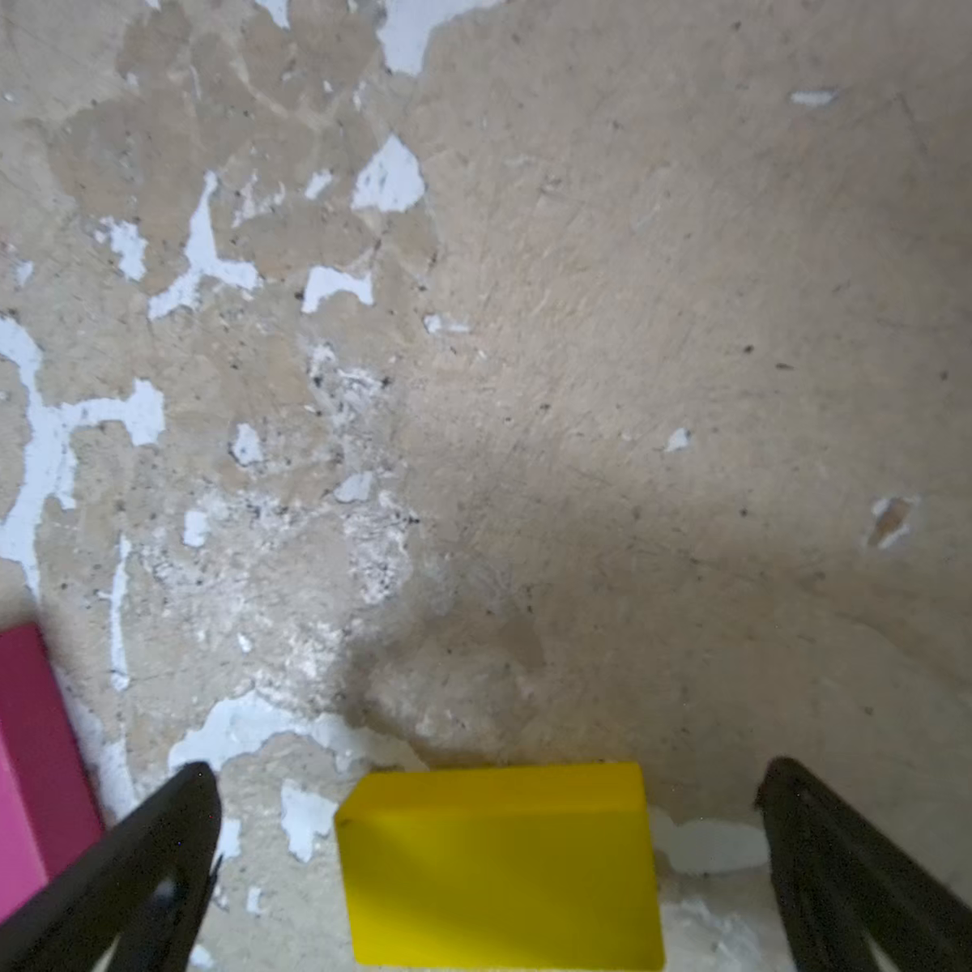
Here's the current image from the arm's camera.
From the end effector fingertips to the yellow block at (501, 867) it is 15 mm.
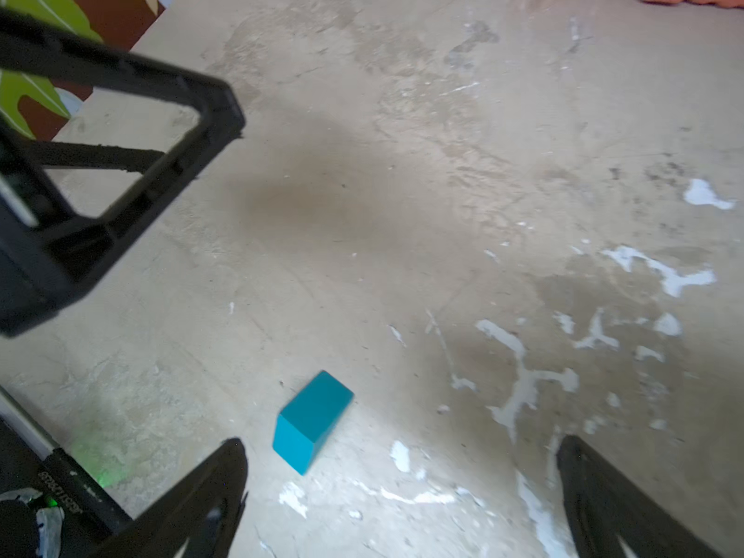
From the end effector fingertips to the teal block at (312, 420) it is 120 mm.
